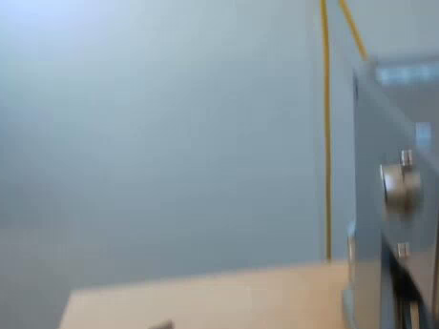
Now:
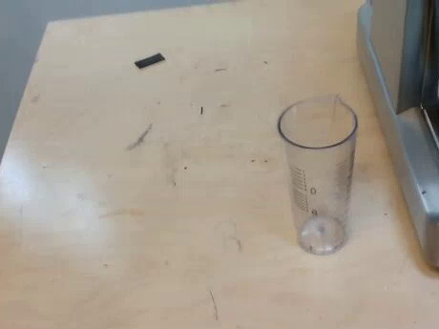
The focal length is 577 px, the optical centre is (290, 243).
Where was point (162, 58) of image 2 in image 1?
[173, 326]
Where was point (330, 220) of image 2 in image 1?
out of view
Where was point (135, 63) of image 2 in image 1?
out of view
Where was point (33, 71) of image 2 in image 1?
out of view
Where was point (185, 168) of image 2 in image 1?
out of view
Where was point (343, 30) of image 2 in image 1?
[329, 299]
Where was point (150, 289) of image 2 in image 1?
out of view
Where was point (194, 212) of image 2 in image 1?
out of view
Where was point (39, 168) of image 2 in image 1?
out of view
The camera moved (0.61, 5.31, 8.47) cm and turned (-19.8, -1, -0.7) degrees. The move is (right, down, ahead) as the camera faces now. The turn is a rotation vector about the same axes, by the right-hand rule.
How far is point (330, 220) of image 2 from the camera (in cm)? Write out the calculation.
In image 1: out of view, so can't triangulate
Estimated depth ~ 42.8 cm
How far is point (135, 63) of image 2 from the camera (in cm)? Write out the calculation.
In image 1: out of view, so can't triangulate
Estimated depth ~ 63.9 cm
